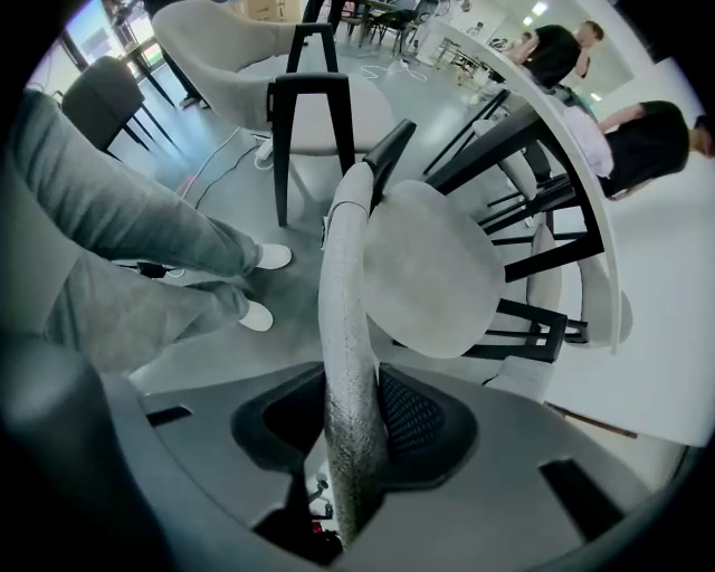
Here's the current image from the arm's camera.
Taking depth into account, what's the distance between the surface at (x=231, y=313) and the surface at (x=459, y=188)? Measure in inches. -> 53.0 inches
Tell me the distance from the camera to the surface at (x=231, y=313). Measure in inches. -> 19.5 inches
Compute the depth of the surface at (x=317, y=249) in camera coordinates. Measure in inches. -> 28.6 inches
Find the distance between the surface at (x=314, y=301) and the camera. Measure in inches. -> 27.7 inches
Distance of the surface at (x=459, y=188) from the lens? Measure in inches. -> 35.2 inches
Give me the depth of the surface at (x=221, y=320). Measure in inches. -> 17.5 inches
